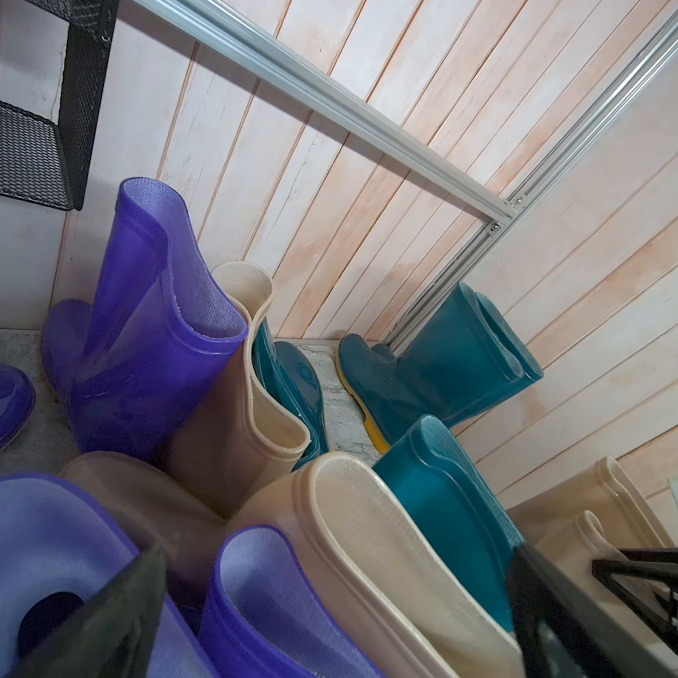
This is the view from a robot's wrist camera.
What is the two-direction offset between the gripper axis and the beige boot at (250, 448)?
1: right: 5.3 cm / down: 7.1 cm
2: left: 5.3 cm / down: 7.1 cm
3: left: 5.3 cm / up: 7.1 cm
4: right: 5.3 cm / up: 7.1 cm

2

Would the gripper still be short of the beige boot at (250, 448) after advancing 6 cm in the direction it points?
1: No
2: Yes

2

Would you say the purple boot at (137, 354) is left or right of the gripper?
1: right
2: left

2

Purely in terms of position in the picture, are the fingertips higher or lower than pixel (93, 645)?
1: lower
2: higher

2

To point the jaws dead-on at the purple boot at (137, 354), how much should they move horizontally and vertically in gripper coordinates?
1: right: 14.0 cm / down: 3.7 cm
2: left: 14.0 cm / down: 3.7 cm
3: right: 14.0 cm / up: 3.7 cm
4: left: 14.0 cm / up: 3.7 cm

2

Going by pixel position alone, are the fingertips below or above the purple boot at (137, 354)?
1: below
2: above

1

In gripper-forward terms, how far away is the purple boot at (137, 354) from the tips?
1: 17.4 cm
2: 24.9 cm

1

